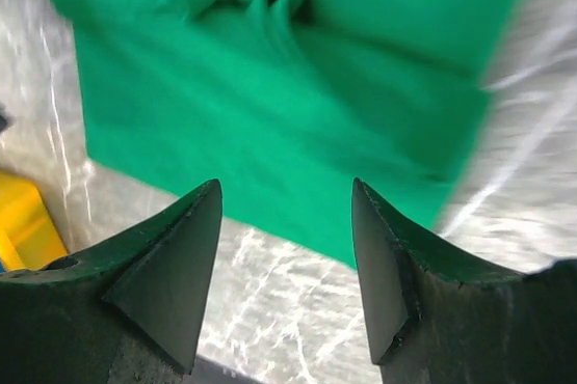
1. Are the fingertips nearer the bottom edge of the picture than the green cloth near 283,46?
yes
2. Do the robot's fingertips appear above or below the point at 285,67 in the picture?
below
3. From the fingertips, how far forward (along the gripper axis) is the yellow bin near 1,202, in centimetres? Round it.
11
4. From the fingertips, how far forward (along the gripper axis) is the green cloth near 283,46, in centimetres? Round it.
7
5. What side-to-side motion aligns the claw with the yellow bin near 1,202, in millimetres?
left 272
